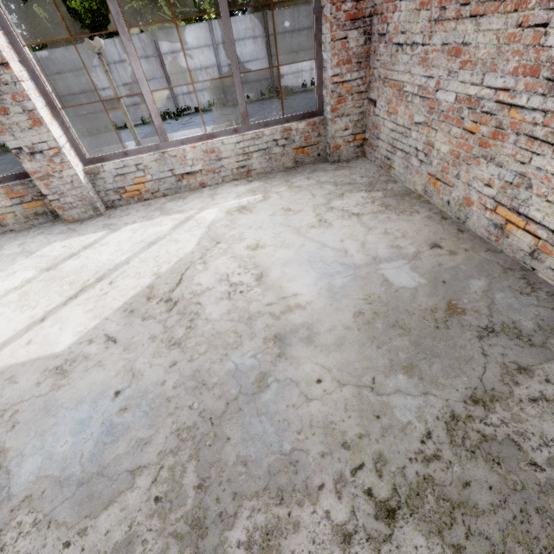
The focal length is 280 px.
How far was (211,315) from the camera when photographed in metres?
2.58

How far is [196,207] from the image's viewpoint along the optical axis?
169 inches

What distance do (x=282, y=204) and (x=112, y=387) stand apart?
2.96 meters

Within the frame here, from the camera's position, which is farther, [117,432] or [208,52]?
[208,52]

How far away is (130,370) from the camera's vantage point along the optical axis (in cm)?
225

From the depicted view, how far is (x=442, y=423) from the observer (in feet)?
5.49

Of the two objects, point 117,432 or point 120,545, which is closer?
point 120,545

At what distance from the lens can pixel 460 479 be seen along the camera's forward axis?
57.8 inches

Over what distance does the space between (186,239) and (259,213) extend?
1.05 m

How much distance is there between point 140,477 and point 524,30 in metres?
4.06

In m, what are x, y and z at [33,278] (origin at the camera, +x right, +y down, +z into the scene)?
(-3.03, 0.02, 3.44)

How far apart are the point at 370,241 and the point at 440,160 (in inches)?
49.6

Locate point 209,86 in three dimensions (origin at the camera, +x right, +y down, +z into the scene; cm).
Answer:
(-390, -1094, 1588)

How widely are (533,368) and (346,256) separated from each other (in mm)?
1680

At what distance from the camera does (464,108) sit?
2.70 meters

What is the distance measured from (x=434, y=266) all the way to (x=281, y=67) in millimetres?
17984

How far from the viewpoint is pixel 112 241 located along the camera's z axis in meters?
3.85

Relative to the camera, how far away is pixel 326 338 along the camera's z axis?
223cm

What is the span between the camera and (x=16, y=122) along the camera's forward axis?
11.6ft

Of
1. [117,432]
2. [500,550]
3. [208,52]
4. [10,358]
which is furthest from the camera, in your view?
[208,52]

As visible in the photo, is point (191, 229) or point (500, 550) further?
point (191, 229)

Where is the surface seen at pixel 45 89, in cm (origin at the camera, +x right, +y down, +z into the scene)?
(-304, -246, 364)

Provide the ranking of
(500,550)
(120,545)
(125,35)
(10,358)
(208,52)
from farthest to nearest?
1. (208,52)
2. (125,35)
3. (10,358)
4. (120,545)
5. (500,550)
